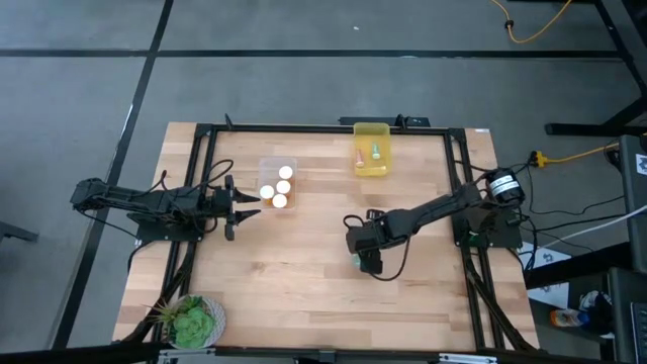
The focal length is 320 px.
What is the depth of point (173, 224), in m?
0.913
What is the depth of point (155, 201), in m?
0.857
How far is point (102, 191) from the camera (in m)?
0.848
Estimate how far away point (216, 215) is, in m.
0.881
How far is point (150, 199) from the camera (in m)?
0.859
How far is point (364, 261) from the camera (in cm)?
90.4
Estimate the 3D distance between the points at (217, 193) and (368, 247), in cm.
40.9
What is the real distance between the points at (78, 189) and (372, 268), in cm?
84.4
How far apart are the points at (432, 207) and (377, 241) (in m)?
0.160
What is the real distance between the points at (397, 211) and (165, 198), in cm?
60.8
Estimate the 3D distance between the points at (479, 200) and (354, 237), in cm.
29.6
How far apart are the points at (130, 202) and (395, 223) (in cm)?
68.8
